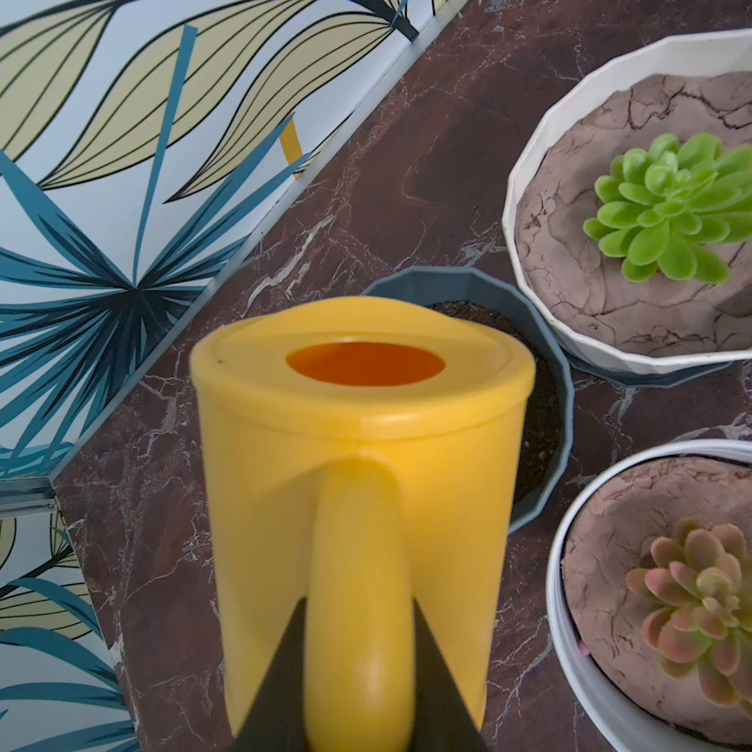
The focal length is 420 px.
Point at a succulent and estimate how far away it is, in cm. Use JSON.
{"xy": [683, 197], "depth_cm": 17.5}
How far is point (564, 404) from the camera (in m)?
0.190
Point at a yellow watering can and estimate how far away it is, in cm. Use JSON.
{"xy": [361, 400], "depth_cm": 8.3}
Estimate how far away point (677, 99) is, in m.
0.199
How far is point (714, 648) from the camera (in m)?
0.162
